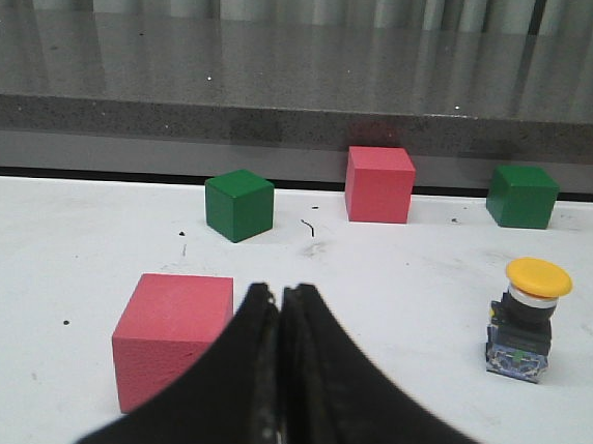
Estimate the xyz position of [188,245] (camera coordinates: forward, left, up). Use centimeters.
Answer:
(47.1, 10.1, -2.2)

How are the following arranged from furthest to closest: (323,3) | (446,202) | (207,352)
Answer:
(323,3)
(446,202)
(207,352)

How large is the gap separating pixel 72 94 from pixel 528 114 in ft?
1.627

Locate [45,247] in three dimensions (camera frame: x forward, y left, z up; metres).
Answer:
(0.455, 0.225, -0.023)

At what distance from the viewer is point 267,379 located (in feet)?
0.271

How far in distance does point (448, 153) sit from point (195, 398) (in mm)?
533

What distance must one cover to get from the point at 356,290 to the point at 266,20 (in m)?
0.879

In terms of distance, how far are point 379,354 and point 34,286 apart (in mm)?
274

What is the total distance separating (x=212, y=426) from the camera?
0.064 m

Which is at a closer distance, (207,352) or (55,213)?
(207,352)

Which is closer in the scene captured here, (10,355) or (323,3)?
(10,355)

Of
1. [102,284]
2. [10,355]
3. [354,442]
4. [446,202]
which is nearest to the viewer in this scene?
[354,442]

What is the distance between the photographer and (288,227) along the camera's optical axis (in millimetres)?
509

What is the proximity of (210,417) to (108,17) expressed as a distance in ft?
3.691

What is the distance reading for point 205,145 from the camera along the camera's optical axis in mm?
564

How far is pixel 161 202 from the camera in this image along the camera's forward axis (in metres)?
0.543

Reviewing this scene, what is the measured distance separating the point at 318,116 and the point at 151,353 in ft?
1.110

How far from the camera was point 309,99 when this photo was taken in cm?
57.3

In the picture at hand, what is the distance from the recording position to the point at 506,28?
112.1cm

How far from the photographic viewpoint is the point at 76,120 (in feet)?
1.805

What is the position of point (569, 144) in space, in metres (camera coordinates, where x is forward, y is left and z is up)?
(0.554, -0.294, 0.084)

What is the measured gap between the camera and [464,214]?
0.551m

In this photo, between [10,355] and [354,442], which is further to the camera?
[10,355]
